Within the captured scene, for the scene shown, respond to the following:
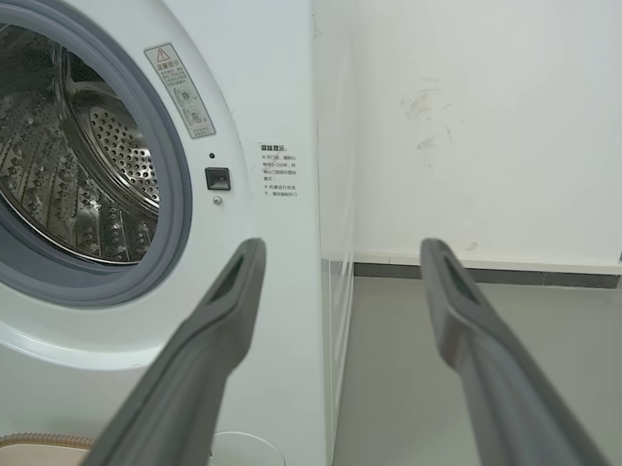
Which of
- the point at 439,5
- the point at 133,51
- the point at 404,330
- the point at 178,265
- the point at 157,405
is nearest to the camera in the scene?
the point at 157,405

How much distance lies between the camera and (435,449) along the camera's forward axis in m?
0.636

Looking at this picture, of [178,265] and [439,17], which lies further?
[439,17]

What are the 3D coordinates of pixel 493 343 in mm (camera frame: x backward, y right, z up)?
(-76, 36, -22)

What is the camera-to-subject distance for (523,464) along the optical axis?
0.192 feet

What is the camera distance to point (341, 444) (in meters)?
0.659

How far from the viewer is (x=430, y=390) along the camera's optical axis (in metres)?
0.744

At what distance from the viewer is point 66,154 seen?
2.630 ft

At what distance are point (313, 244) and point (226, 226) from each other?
0.095 m

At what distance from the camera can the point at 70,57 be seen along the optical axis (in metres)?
0.718

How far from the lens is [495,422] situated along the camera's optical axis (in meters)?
0.067

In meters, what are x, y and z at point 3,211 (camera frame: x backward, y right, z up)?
(-0.550, -0.415, 0.030)

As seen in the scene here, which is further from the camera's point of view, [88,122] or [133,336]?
[88,122]

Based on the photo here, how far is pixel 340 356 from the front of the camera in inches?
26.40

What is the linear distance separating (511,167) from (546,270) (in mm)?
299

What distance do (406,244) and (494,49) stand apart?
501mm

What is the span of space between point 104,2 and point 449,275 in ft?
1.217

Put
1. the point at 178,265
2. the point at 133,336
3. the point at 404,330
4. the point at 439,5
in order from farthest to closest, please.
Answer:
1. the point at 404,330
2. the point at 439,5
3. the point at 133,336
4. the point at 178,265

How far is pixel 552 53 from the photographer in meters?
0.776

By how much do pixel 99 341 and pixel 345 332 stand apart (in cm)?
42.4

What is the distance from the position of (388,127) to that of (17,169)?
0.732m

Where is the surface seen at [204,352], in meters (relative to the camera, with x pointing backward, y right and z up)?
(-0.080, -0.021, -0.024)
